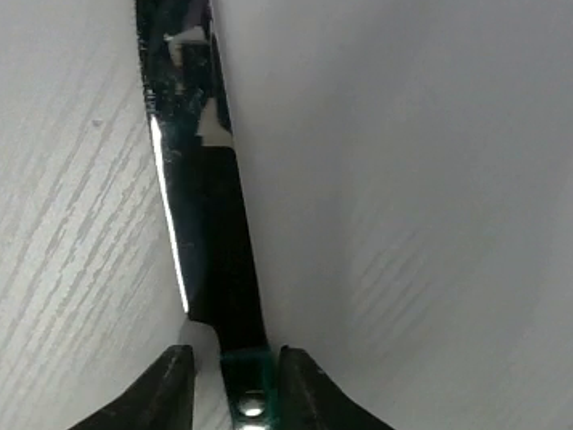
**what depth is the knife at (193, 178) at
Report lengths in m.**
0.136 m, roughly.

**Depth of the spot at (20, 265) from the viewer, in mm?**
Around 139 mm.

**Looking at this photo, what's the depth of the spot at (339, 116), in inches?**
The spot at (339, 116) sits about 5.4 in away.

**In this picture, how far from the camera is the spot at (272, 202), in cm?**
Around 13.8 cm.

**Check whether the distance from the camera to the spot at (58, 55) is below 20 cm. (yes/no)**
yes

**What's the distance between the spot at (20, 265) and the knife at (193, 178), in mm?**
45 mm

